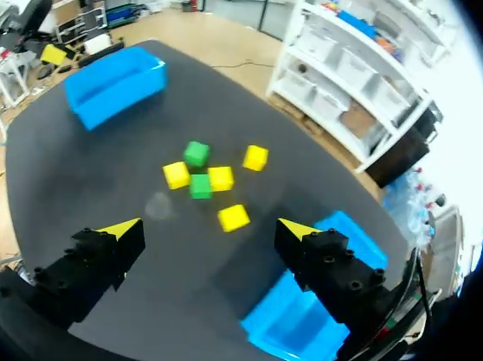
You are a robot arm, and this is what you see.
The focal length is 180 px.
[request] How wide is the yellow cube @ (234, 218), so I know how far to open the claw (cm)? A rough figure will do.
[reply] roughly 4 centimeters
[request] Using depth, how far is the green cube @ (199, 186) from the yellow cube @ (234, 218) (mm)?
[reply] roughly 70 millimeters
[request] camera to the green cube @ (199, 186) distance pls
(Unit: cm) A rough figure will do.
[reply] roughly 27 centimeters
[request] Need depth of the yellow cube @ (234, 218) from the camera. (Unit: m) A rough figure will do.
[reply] roughly 0.25 meters
